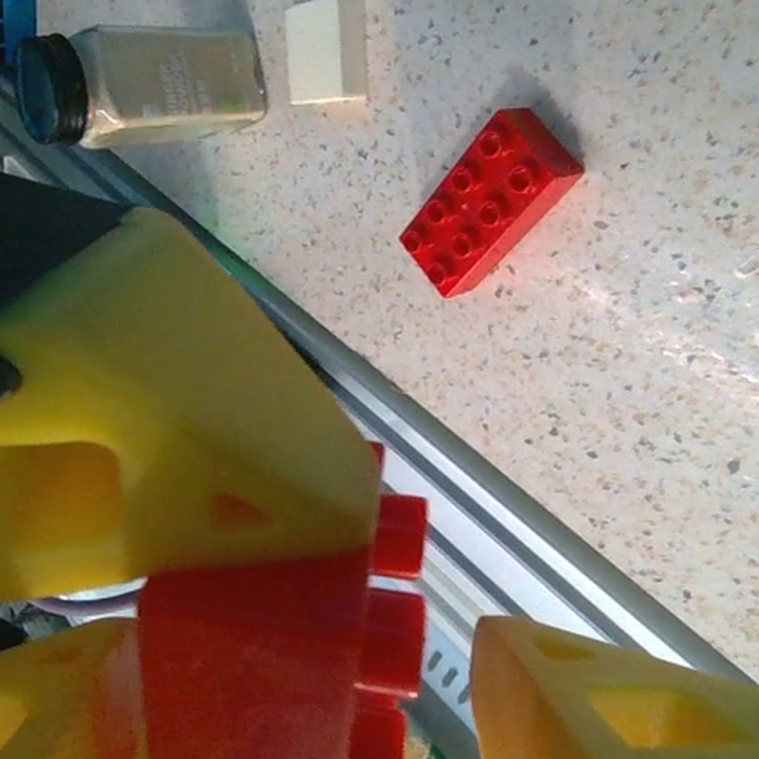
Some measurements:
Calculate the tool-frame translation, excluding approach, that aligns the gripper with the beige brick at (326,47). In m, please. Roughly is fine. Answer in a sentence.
To center the beige brick at (326,47) on the tool axis, the gripper moves 0.01 m to the right and 0.07 m up.
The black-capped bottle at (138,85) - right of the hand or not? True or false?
false
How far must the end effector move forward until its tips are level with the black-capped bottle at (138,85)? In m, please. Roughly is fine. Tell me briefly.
About 0.25 m, forward only.
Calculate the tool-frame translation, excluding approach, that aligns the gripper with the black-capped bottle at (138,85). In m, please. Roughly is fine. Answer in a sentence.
You'd move 0.07 m to the left and 0.06 m up.
